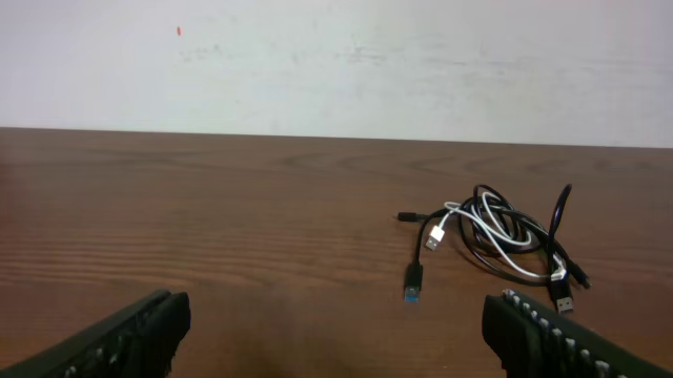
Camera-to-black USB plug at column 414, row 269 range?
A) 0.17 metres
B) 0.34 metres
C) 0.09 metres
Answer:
B
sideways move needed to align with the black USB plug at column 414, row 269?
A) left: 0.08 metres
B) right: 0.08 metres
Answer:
B
